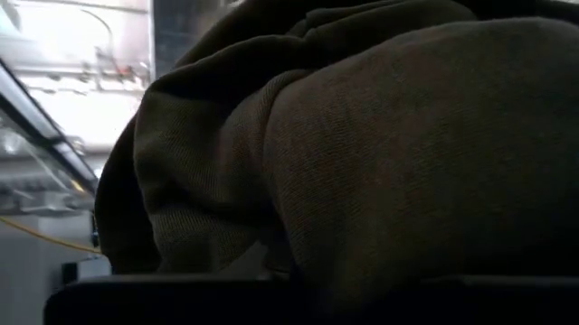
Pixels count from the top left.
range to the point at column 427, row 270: 5.7 centimetres
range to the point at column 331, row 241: 6.1 centimetres
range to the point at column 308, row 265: 6.3 centimetres
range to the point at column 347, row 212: 6.1 centimetres
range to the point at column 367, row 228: 5.9 centimetres
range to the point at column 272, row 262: 6.2 centimetres
